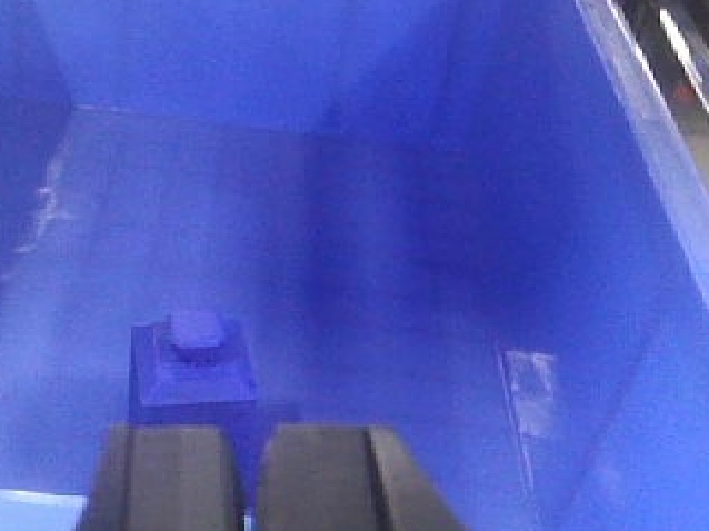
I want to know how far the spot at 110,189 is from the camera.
62.2 centimeters
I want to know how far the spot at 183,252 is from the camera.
58.7 centimeters
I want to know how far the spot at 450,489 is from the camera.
48.1 centimeters
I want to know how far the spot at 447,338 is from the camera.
56.1 centimeters
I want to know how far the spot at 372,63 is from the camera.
67.3 centimeters
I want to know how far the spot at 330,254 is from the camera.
60.5 centimeters
